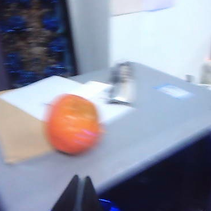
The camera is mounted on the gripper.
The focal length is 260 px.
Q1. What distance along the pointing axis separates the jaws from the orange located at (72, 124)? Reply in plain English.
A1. Counting only the direction the gripper points, the orange located at (72, 124) is ahead of the jaw tips by 18.1 cm.

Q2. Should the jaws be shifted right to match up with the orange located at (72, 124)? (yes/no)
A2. no

